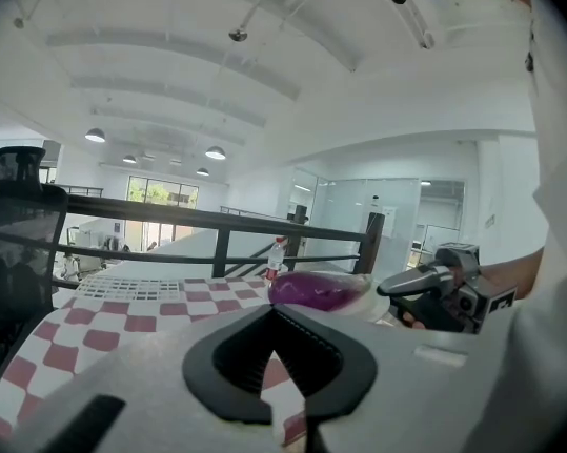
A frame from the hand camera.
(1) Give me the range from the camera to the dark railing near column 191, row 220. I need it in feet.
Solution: 2.1
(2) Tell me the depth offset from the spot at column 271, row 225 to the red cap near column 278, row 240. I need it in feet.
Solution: -0.6
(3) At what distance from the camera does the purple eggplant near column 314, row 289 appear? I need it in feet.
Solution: 0.5
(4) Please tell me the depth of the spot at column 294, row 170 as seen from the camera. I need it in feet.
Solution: 12.9
